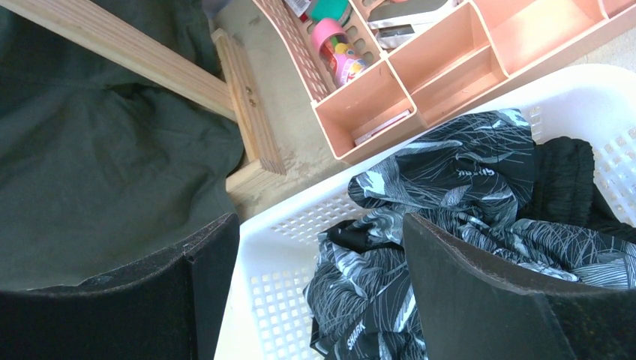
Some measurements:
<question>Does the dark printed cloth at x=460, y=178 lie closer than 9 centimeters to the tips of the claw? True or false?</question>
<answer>false</answer>
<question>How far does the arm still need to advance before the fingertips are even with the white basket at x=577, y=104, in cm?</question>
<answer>around 9.6 centimeters</answer>
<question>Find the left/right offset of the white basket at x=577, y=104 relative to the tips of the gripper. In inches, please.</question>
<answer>6.8 inches to the right</answer>
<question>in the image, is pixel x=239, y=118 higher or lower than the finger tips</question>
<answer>higher</answer>
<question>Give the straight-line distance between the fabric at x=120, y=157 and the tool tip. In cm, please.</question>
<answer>around 31.4 centimeters</answer>
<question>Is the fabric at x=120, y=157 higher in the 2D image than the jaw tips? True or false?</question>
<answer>true</answer>
